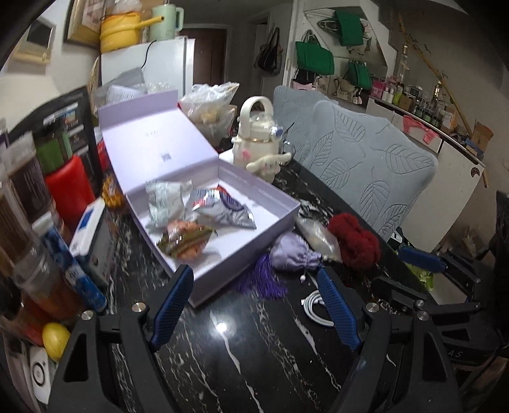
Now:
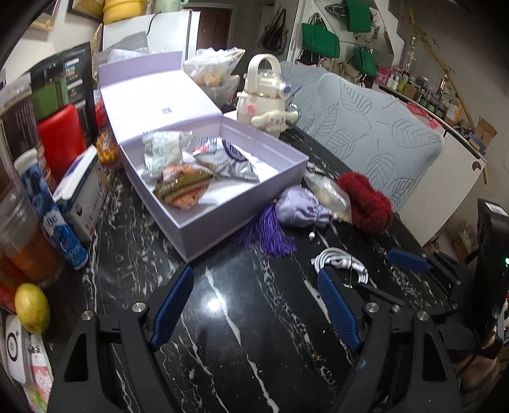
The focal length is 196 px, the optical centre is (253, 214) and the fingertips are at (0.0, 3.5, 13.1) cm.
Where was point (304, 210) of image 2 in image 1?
[295, 257]
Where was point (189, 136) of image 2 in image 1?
[189, 186]
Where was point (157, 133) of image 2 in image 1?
[159, 184]
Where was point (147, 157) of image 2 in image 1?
[151, 206]
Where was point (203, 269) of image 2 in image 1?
[208, 312]
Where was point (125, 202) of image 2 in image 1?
[135, 250]
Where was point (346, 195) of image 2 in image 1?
[335, 239]
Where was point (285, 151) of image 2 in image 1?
[278, 196]
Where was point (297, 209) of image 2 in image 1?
[289, 257]
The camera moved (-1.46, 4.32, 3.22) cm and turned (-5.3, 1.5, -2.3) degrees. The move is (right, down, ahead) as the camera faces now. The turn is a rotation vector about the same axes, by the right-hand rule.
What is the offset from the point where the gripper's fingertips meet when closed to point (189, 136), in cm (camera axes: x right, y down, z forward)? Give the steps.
Match in image 1: (189, 186)
Lens distortion: too large to triangulate
Estimated depth ≈ 28.2 cm
Right of the camera ≈ -10.2 cm
Down from the camera ≈ -12.5 cm
From the fingertips = (right, down, depth) − fingertips = (-10.2, -12.5, 28.2) − (0.0, 3.5, 13.1) = (-10.2, -16.0, 15.1) cm
If I closed now, would that point be between the fingertips? no
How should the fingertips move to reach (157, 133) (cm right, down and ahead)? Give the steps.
Match in image 1: (159, 184)
Lens distortion: too large to triangulate
Estimated depth ≈ 26.6 cm
Right of the camera ≈ -15.4 cm
Down from the camera ≈ -13.0 cm
From the fingertips = (right, down, depth) − fingertips = (-15.4, -13.0, 26.6) − (0.0, 3.5, 13.1) = (-15.4, -16.5, 13.5) cm
If I closed now, would that point be between the fingertips? no
